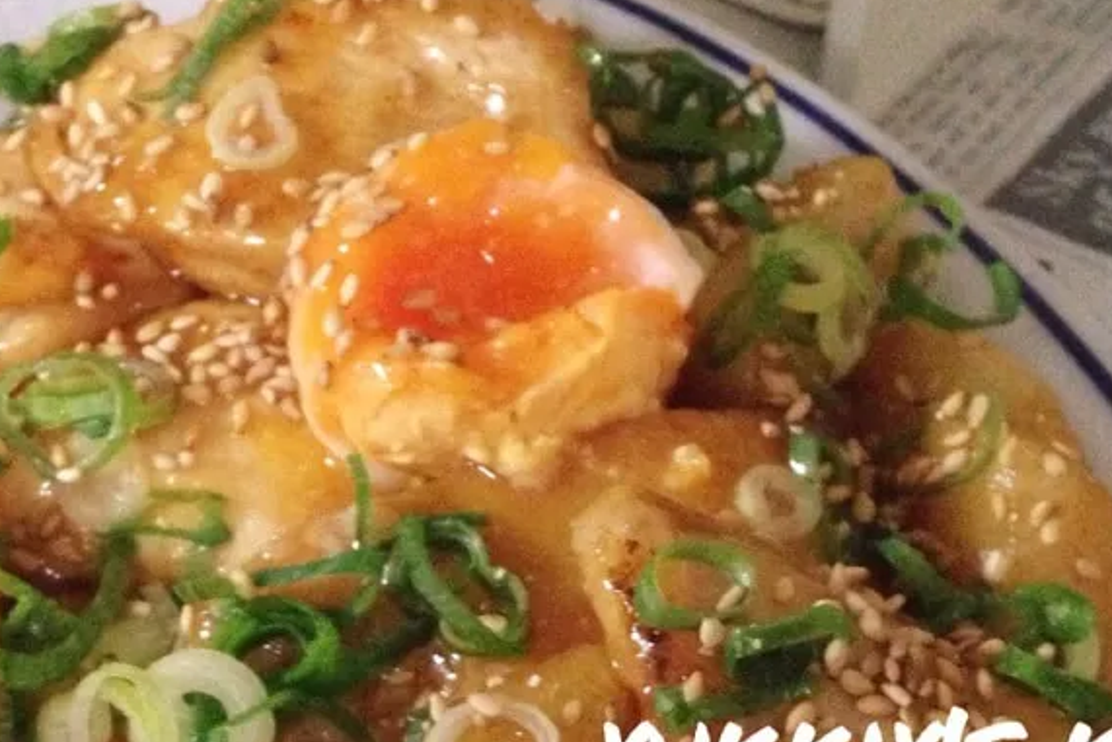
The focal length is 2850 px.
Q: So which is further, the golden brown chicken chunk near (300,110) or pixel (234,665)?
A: the golden brown chicken chunk near (300,110)
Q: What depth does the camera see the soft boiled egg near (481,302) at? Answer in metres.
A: 0.293 m
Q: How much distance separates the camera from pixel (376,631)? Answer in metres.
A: 0.279 m
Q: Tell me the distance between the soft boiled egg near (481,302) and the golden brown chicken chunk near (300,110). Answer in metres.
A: 0.037 m
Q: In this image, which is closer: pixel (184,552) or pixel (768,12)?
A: pixel (184,552)
